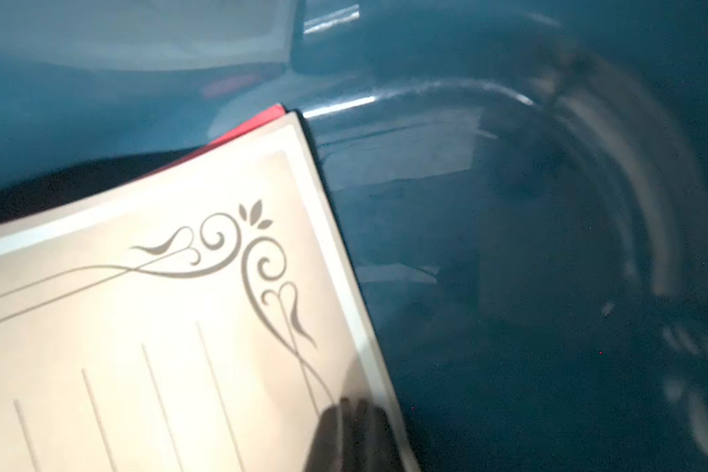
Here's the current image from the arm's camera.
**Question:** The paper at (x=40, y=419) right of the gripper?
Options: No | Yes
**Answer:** No

